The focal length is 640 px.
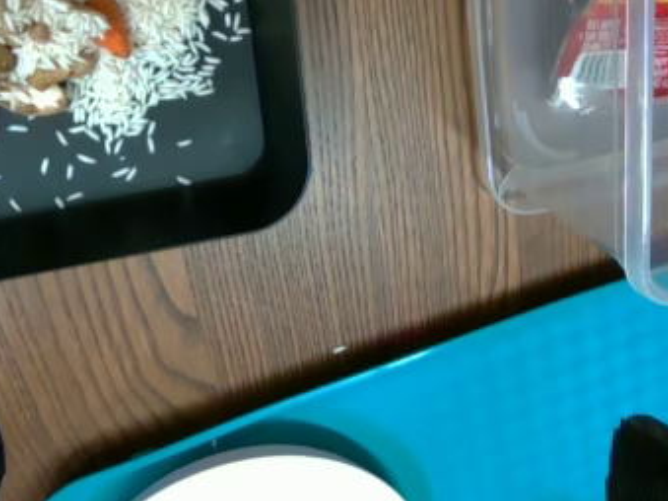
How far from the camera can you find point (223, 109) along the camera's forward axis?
25.6cm

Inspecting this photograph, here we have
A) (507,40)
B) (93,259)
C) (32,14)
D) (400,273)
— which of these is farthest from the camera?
(400,273)

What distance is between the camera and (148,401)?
0.981ft

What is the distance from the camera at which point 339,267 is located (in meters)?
0.30

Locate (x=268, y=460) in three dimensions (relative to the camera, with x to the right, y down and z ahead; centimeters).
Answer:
(-3.1, 9.9, 30.9)

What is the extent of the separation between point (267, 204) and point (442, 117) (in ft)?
0.29

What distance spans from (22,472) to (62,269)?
0.12 m

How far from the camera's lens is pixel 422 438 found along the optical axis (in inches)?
13.80

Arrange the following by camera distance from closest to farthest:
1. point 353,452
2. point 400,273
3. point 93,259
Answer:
point 93,259 → point 400,273 → point 353,452

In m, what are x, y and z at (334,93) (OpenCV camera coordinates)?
(0.000, -0.066, 0.268)

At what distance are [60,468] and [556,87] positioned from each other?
0.934ft

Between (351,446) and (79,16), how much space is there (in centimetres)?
24.2

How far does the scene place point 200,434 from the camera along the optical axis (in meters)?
0.30

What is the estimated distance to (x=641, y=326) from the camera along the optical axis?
0.37 metres

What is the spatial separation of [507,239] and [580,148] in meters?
0.06

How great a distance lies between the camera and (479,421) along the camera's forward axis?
35.8 cm

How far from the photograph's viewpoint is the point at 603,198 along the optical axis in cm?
22.3

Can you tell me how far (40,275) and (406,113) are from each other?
6.73 inches

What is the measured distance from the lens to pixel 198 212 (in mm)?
261

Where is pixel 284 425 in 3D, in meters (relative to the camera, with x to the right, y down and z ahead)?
(-0.025, 0.086, 0.322)

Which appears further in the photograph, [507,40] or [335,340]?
[335,340]

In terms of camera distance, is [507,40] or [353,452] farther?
[353,452]

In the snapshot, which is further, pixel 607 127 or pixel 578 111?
pixel 578 111
